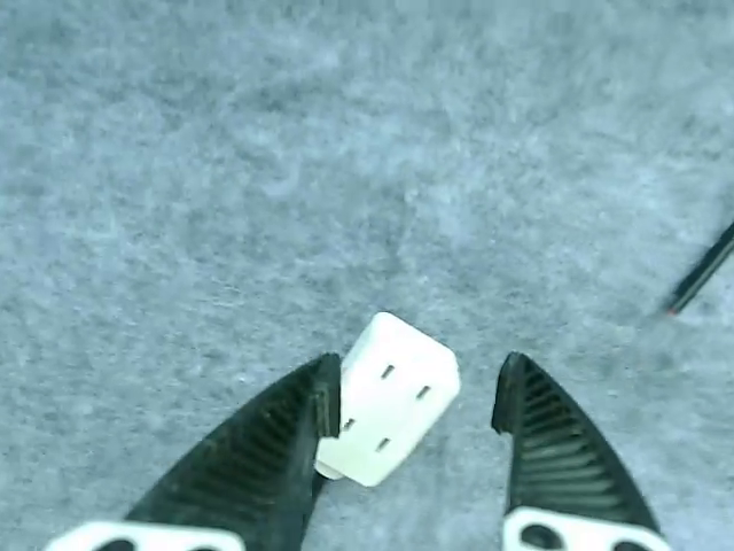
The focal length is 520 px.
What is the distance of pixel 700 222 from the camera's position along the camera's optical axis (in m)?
0.156

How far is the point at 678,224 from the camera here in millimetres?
156

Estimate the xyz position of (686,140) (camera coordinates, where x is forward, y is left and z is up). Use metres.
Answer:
(0.152, -0.089, 0.040)

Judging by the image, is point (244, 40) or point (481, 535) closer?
point (244, 40)

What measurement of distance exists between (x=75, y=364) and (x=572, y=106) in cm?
17.7

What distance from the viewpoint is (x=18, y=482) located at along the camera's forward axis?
0.182 meters

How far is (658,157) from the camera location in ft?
0.501

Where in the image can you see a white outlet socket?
(389, 414)

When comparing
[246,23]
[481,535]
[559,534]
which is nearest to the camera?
[559,534]

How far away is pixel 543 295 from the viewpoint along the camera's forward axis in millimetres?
162

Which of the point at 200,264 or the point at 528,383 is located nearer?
the point at 528,383

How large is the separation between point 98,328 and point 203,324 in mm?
35

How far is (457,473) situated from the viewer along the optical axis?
17.5 cm

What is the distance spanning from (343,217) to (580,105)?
0.077 m

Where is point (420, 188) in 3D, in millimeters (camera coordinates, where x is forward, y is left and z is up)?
(157, -12, 27)

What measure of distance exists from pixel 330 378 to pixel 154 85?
0.339 feet

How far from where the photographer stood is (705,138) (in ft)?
0.496

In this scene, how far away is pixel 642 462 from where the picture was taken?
172 millimetres
